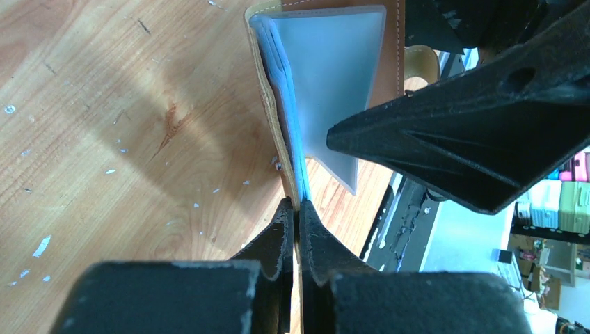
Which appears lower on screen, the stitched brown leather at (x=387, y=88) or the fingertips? In the image, the fingertips appear lower than the stitched brown leather at (x=387, y=88).
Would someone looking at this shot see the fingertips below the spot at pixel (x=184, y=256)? No.
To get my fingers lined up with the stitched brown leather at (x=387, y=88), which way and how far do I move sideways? About 4.9 cm right.
